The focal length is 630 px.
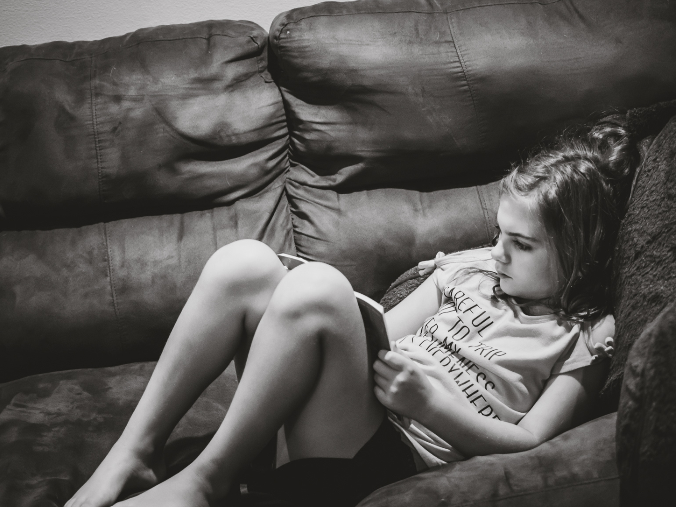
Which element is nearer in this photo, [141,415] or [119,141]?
[141,415]

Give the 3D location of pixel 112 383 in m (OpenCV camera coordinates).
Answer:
(-0.49, 0.28, 1.40)

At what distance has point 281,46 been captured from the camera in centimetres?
144

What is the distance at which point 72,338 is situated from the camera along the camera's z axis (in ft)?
4.82

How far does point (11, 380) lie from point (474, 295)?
3.58 feet

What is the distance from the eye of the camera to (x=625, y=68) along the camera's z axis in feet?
4.43

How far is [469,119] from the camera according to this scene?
140 centimetres

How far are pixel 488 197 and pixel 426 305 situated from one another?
36cm

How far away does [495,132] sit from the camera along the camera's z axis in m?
1.40

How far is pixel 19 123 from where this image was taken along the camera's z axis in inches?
57.9

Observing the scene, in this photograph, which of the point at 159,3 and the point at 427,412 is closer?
the point at 427,412

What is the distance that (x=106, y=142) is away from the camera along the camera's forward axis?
1465mm

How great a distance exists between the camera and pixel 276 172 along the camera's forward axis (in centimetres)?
153

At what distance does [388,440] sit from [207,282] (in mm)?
399

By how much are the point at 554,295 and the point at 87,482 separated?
2.77 feet

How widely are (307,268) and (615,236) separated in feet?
1.85

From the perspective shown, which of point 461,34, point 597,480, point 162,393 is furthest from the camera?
point 461,34

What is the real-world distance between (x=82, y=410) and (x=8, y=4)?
3.55ft

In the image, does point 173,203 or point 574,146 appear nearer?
point 574,146

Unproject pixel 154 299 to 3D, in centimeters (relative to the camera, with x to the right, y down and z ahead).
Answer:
(-42, 11, 146)

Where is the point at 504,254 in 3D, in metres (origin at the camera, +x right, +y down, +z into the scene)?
(0.30, 0.00, 1.10)

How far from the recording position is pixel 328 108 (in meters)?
1.45

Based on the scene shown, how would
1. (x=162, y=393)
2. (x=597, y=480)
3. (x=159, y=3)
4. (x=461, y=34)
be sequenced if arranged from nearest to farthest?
1. (x=597, y=480)
2. (x=162, y=393)
3. (x=461, y=34)
4. (x=159, y=3)
